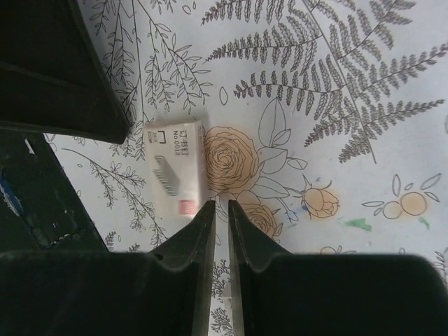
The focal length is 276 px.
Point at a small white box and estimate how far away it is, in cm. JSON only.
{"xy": [178, 168], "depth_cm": 14.8}
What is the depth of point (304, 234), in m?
0.16
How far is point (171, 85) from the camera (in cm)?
15.2
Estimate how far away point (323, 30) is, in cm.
12.4
